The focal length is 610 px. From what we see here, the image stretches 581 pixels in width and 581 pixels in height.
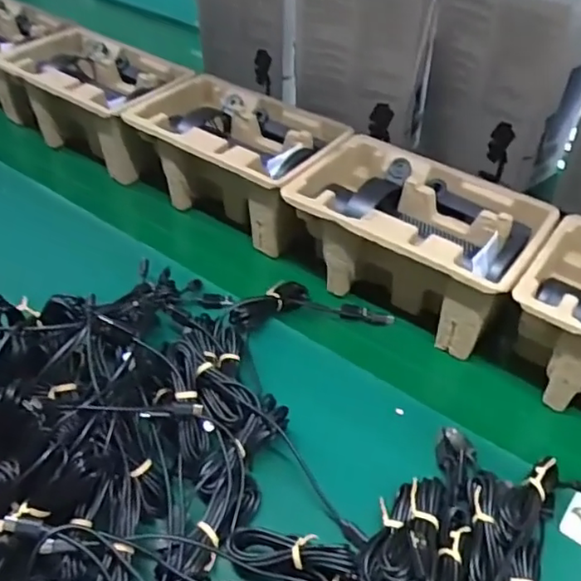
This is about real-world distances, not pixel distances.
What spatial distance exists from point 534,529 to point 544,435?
0.16 metres

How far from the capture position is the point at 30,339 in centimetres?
46.7

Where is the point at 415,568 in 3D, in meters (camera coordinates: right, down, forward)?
(0.079, 0.175, 0.387)

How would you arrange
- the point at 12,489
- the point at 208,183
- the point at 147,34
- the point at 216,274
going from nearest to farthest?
the point at 12,489 → the point at 208,183 → the point at 216,274 → the point at 147,34

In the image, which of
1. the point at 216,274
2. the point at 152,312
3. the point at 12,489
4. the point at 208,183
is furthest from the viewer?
the point at 216,274

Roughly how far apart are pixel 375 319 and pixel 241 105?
30.3 cm

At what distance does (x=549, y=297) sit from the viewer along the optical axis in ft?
1.72

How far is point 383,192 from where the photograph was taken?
0.61 metres

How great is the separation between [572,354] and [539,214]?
15.0cm

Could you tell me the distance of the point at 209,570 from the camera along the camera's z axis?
41.4cm

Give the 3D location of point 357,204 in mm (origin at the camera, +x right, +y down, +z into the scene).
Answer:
(64, -82, 585)

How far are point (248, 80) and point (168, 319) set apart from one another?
1.486ft

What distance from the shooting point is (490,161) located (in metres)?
0.76

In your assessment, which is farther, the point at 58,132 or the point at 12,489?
the point at 58,132

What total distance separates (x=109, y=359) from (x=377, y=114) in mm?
456

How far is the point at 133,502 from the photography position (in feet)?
1.35

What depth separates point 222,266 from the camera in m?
0.76

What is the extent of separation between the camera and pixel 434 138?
80.6 centimetres

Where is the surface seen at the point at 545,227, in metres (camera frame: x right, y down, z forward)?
(0.235, -0.058, 0.563)

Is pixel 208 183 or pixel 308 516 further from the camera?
pixel 208 183

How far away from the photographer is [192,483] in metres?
0.45

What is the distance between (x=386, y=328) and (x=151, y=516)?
28.6 centimetres

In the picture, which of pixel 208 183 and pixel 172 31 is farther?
pixel 172 31
